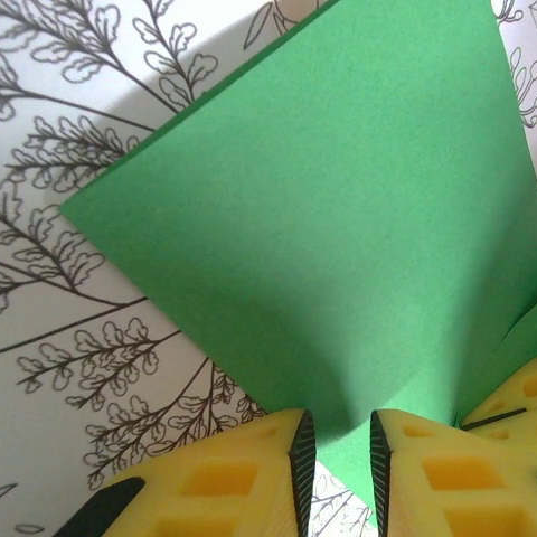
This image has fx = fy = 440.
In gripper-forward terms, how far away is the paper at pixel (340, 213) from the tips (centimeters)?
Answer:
1.4 cm
